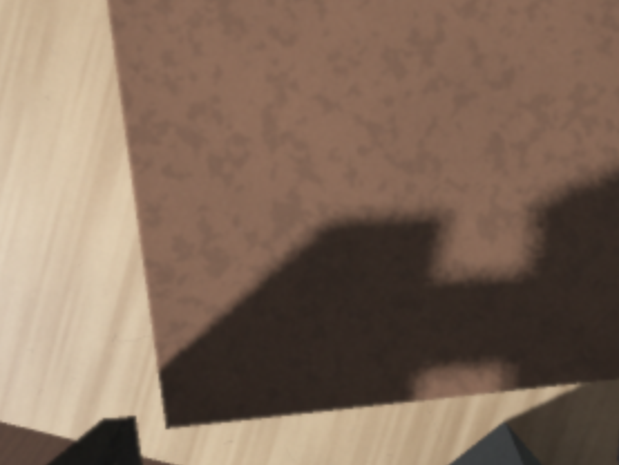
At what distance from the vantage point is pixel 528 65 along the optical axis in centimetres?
15.5

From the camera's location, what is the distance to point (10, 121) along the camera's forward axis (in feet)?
0.84

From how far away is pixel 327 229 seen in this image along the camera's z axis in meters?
0.17

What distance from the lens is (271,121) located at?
16.0 cm
